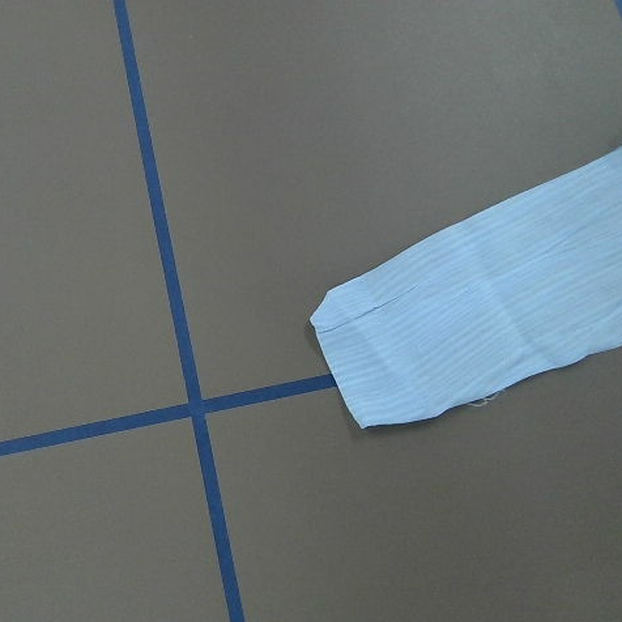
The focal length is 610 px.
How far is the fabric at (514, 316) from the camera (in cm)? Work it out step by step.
Real span ≈ 12.3 cm
Edge pixels: (468, 219), (540, 371)
Apparent span = √((540 − 468)² + (371 − 219)²) = 168 px
Depth = focal length × real span / apparent span = 610 × 12.3 / 168 = 44.7 cm
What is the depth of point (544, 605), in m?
0.408
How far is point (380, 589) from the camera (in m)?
0.413
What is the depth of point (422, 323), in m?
0.443
